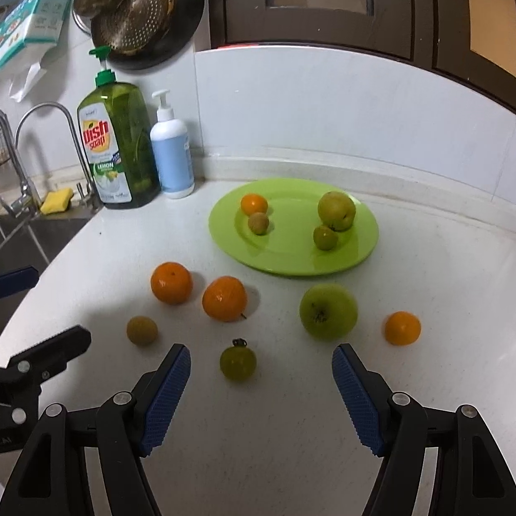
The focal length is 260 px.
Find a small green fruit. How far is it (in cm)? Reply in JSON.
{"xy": [325, 238], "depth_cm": 28.1}
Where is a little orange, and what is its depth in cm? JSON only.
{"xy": [170, 279], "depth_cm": 23.0}
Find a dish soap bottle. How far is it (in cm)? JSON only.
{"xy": [115, 125], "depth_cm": 28.5}
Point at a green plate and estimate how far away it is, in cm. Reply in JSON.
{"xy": [286, 251], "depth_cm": 29.7}
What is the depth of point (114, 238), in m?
0.337
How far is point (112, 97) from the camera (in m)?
0.258
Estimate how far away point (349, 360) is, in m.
0.098
